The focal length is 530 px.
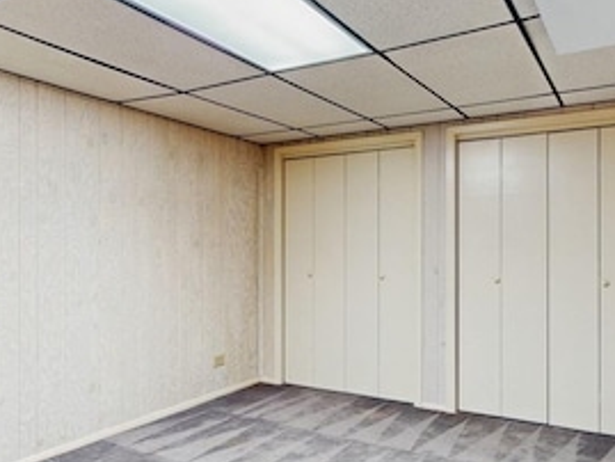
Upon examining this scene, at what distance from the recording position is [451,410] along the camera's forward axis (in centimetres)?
417

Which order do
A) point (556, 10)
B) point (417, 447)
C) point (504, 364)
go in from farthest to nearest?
1. point (504, 364)
2. point (417, 447)
3. point (556, 10)

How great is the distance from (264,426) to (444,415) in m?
1.41

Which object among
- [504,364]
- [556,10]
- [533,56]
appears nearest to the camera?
[556,10]

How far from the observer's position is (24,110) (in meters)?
3.18

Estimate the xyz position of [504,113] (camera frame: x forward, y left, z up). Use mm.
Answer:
(3986, -1447, 861)

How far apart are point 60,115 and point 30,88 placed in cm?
23

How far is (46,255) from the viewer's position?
3321mm

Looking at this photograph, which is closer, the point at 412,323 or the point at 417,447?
the point at 417,447

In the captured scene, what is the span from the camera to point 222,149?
4.75 meters

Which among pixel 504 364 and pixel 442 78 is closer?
pixel 442 78

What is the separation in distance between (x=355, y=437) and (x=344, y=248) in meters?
1.75

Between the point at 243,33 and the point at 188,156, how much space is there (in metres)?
2.03

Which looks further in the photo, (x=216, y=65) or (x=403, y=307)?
(x=403, y=307)

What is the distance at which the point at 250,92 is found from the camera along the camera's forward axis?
3.41 m

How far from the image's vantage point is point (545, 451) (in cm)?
337

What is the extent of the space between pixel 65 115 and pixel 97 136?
0.26m

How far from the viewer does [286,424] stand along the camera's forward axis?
153 inches

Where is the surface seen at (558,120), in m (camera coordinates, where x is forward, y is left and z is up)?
(3.89, -1.80, 0.79)

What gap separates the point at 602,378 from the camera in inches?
147

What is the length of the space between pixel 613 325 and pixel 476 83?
77.0 inches

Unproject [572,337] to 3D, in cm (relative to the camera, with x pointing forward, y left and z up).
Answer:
(383, -190, -77)

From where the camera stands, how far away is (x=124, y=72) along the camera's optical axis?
3012mm
